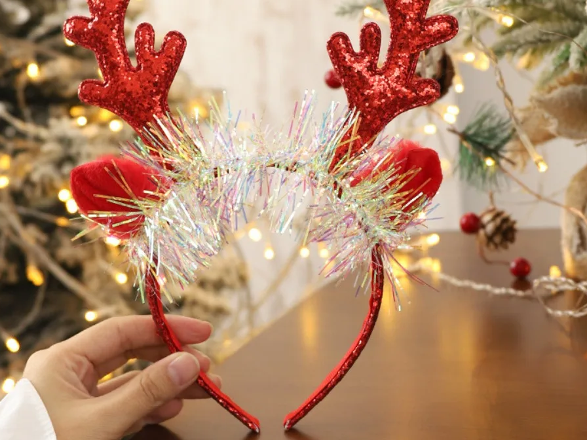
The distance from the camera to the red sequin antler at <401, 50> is 63.1 cm.
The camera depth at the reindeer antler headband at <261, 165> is 60.8 cm.
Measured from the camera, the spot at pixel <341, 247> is 62.8 cm away.
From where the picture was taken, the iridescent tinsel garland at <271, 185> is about 63.7 cm away.
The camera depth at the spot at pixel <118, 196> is 63.0 cm.
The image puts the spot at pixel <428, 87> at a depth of 62.9 cm.
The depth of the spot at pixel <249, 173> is 61.0 cm.
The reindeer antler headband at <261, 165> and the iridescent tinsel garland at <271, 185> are 3.2 cm apart.
